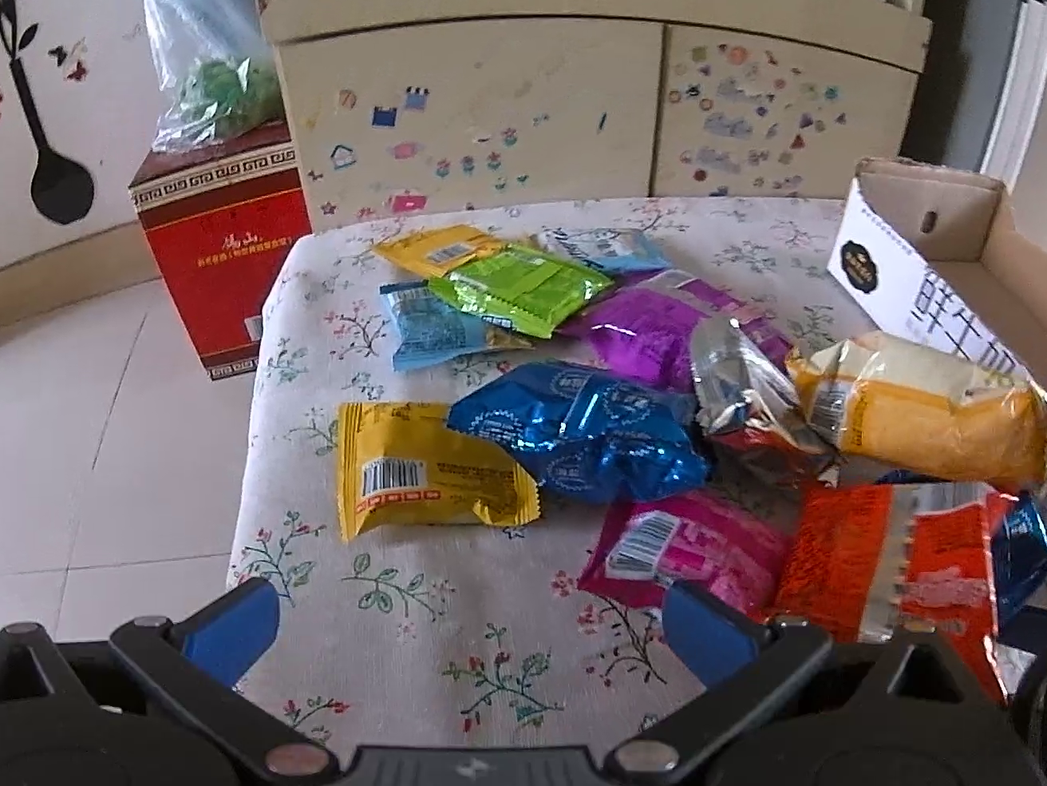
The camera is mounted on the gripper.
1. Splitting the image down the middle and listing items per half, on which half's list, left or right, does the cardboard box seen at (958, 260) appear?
right
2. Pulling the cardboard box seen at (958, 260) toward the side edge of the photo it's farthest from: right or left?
left
